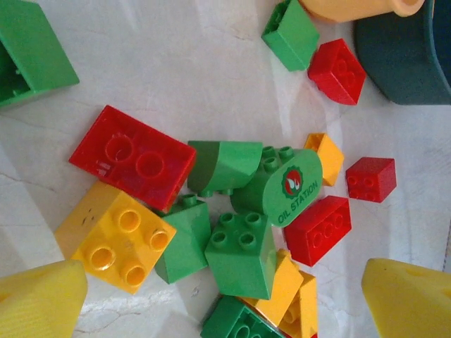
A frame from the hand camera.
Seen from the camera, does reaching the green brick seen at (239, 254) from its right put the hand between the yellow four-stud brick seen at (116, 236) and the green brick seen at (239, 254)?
no

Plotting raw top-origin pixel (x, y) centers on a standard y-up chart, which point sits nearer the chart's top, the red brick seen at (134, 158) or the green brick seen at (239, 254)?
the green brick

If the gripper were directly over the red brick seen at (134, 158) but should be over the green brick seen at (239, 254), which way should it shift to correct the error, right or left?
right

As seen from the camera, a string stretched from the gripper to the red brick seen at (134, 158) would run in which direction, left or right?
left

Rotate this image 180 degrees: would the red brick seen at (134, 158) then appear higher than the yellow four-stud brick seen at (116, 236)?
no

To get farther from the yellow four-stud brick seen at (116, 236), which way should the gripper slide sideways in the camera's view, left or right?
right

